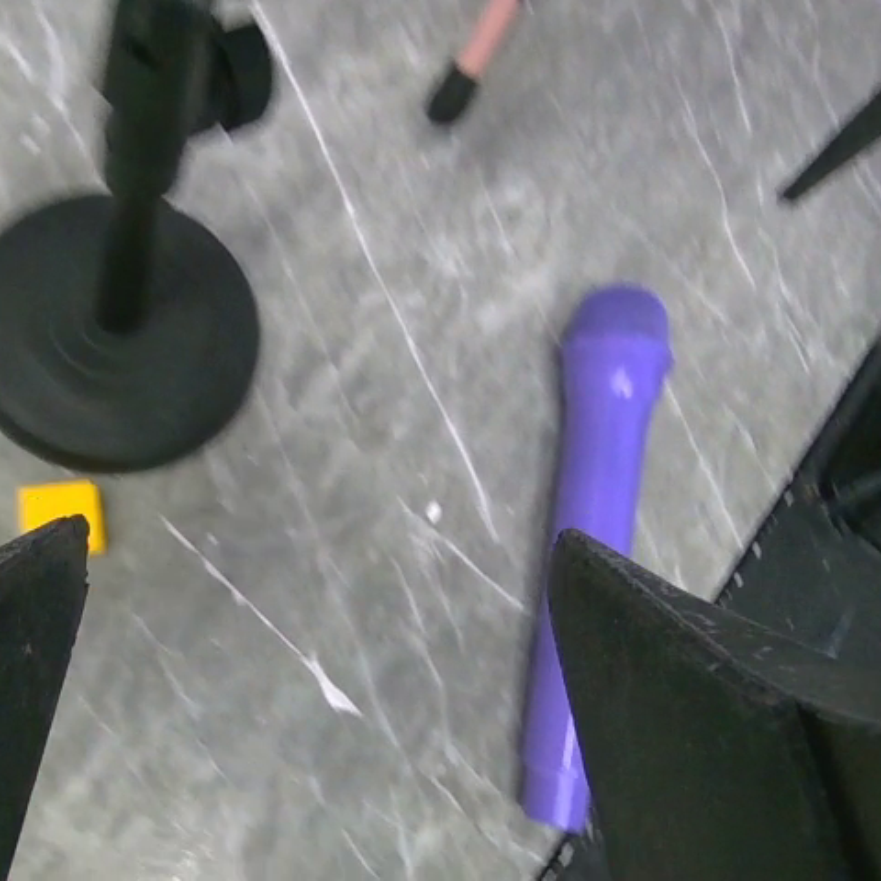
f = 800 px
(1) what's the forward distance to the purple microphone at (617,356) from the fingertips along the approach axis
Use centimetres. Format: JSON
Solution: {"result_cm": 16.9}
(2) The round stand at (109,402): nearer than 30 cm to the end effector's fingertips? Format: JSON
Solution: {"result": true}
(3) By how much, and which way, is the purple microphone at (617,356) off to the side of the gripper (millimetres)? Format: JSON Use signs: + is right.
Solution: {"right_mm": 122}
